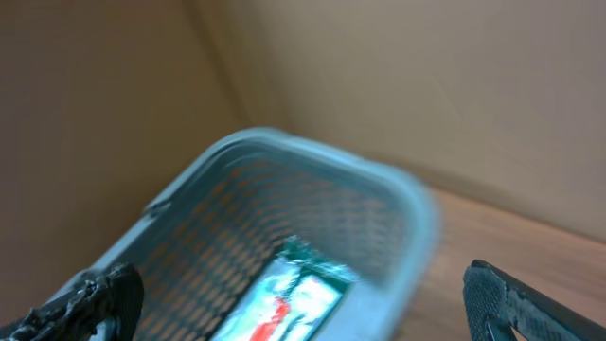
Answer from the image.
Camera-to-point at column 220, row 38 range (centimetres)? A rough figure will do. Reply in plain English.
58cm, roughly.

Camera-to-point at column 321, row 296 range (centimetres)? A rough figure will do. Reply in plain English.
49cm, roughly.

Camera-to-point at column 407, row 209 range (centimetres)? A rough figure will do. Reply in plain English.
30cm, roughly.

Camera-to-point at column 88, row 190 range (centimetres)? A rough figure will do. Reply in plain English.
47cm, roughly.

